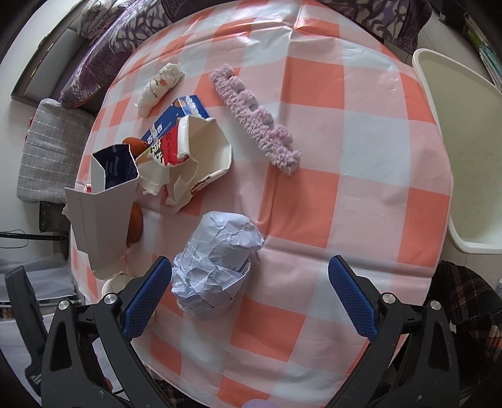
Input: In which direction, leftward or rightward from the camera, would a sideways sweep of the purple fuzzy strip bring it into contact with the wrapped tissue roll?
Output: leftward
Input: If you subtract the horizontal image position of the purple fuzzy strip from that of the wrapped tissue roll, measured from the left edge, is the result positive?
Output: no
